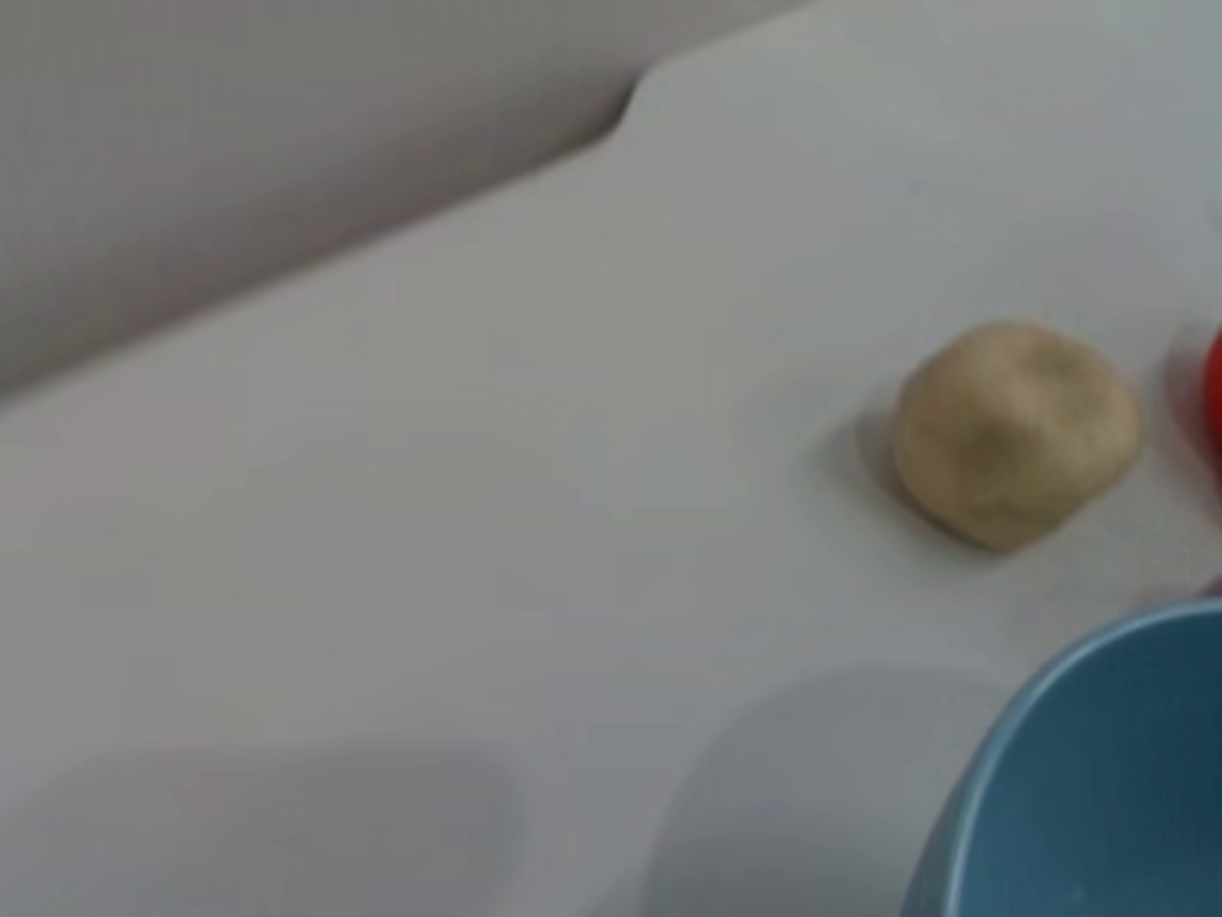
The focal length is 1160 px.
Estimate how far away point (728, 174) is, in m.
0.41
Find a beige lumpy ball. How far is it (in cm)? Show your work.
Pixel: (1016, 432)
Edge pixels: (911, 505), (1104, 358)
Size in pixels = sqrt((1104 - 911)^2 + (505 - 358)^2) = 243 px
True size: about 6.2 cm
Distance = focal length * true size / size in pixels = 1160 * 6.2 / 243 = 29.6 cm
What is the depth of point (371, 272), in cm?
34.9
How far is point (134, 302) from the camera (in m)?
0.34
